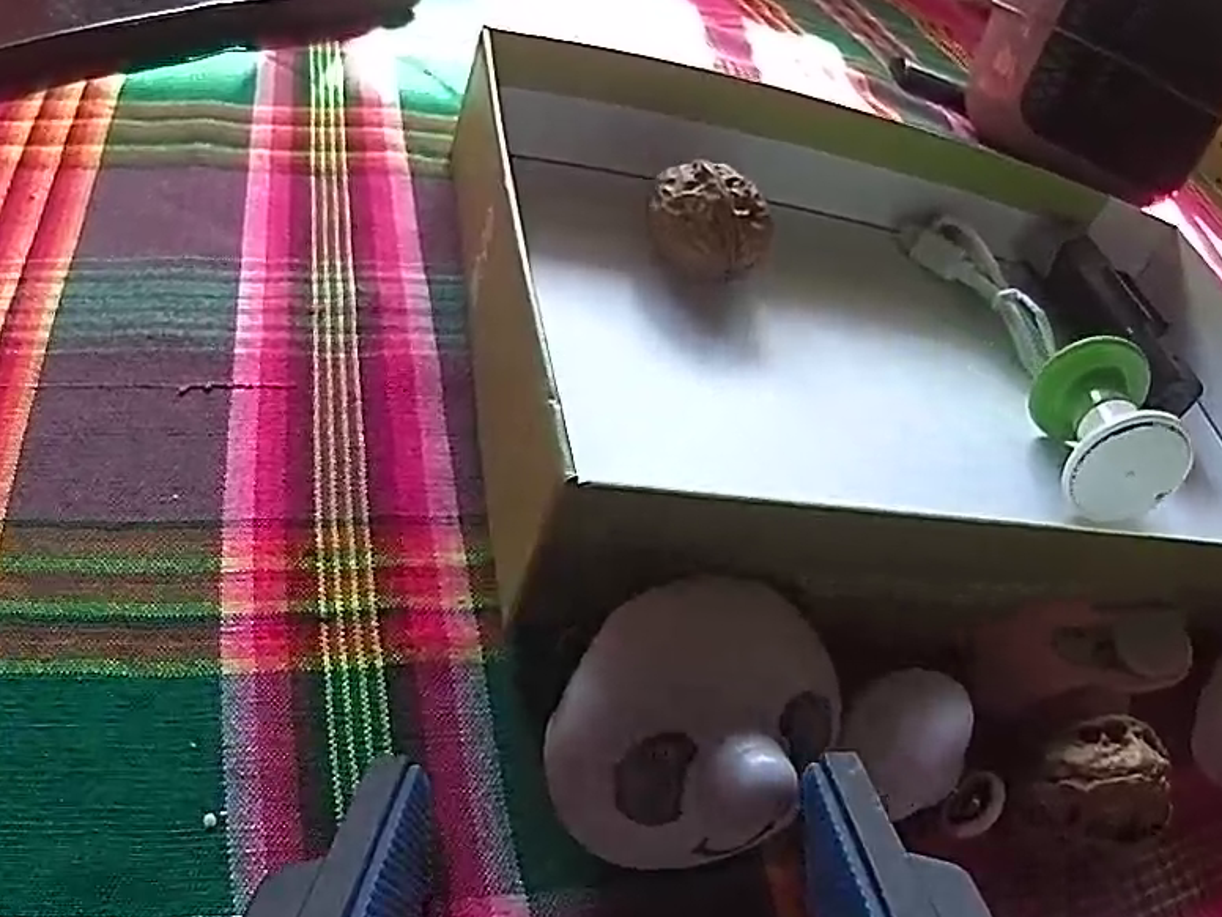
Operator: Suppose this photo were printed on window glass so it reads correctly from indoors. Seen from indoors, is the walnut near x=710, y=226 to the right or left of the phone? Return JSON.
Robot: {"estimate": "right"}
Operator: Which side of the walnut, left or right as the camera sees it, would you poke so that it slides farther from the phone? Return JSON.
Robot: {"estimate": "left"}
Operator: Would the green-edged white box near x=816, y=424 be cut away before the middle if you cropped the photo bit by bit from its left side? Return JSON.
Robot: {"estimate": "no"}
